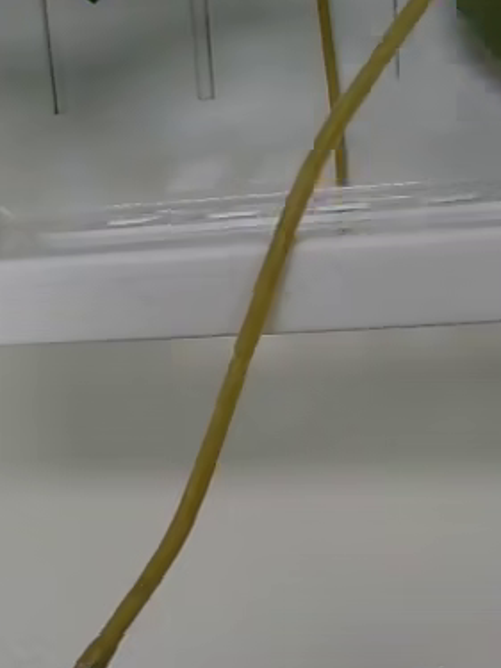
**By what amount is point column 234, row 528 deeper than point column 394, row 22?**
4.6cm

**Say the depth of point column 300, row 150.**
21.8cm

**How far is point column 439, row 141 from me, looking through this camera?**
21.1cm

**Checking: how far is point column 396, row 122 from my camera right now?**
21.3cm

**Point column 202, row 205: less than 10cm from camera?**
no

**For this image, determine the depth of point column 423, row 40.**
20.8cm

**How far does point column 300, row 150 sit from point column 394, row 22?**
4.5cm

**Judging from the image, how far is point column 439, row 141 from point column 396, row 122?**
1.4cm

